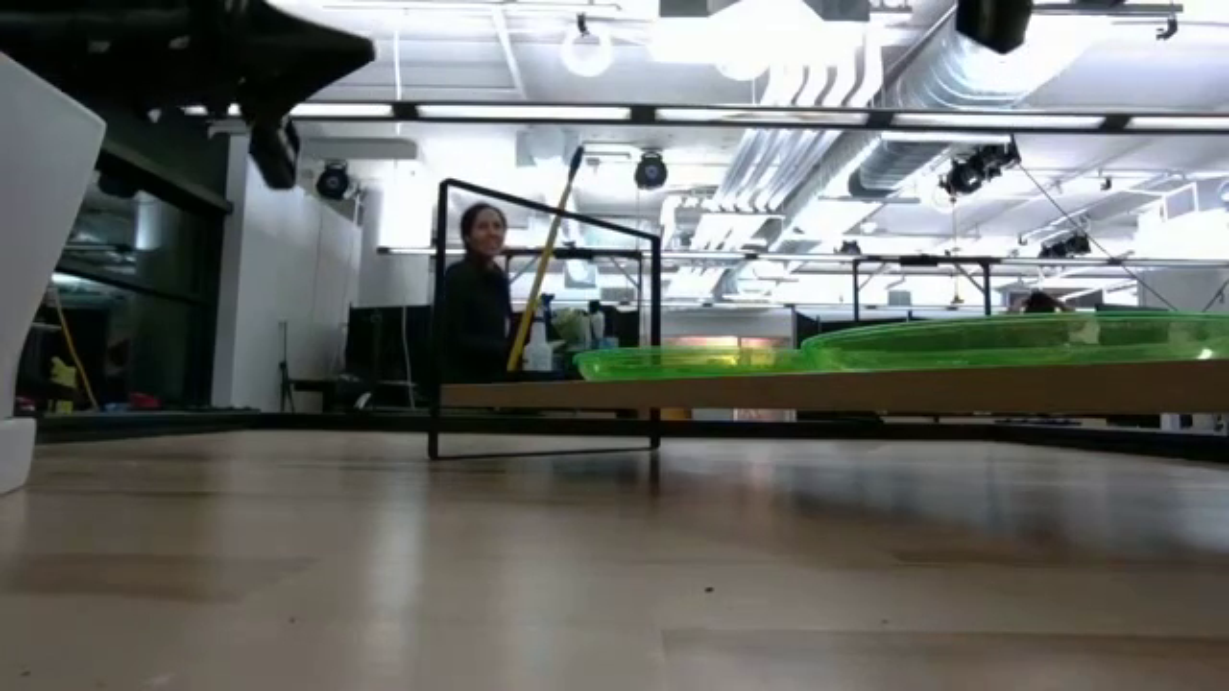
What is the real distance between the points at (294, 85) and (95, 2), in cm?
13.9
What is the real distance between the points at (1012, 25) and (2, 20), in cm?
62.0
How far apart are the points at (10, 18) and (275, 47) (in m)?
0.141
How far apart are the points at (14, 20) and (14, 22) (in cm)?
0.1
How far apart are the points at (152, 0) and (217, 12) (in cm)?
5.7
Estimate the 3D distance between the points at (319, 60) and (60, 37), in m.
0.134
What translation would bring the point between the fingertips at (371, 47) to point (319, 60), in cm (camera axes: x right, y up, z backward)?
-2.6, -1.6, 1.6
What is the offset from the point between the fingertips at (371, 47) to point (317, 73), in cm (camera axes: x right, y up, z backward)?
-3.0, -2.1, 1.0
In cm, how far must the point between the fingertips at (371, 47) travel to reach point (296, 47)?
4.6
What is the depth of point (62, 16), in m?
0.355
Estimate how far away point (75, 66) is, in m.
0.357
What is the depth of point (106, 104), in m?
0.380
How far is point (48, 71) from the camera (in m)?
0.356
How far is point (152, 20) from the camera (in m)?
0.360
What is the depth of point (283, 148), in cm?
45.3
